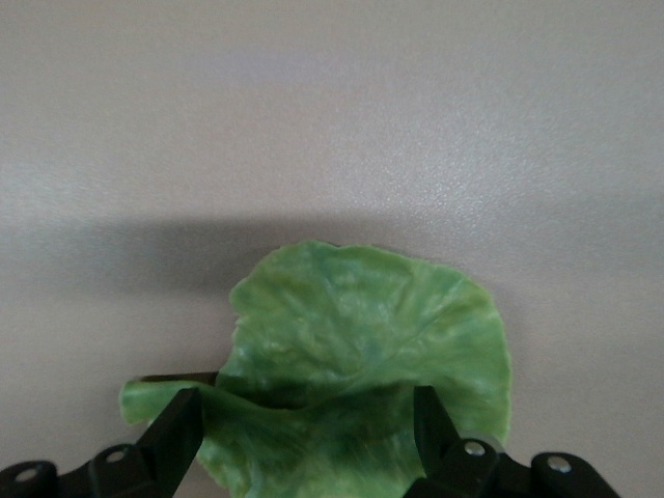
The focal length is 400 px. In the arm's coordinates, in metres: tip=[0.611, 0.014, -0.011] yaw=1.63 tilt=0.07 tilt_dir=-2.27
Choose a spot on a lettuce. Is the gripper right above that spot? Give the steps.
Lettuce: at (358, 369)
Going straight down, the gripper lands at: (308, 396)
Error right in the image ≈ 0.021 m
Error up in the image ≈ 0.019 m
Image right, in the arm's axes = (cos(yaw), sin(yaw)) = (cos(1.63), sin(1.63)) = (-0.059, 0.998)
Image up, in the arm's axes = (-sin(yaw), cos(yaw)) = (-0.998, -0.059)
Move = error right × image right + error up × image up = 0.021 × (-0.059, 0.998) + 0.019 × (-0.998, -0.059) = (-0.020, 0.020) m
Goal = tip + move = (0.611, 0.014) + (-0.020, 0.020) = (0.591, 0.034) m
Length of the move = √((-0.020)² + 0.020²) = 0.028 m
Lined up (within 0.02 m)? 0.028 ≥ 0.02, so no
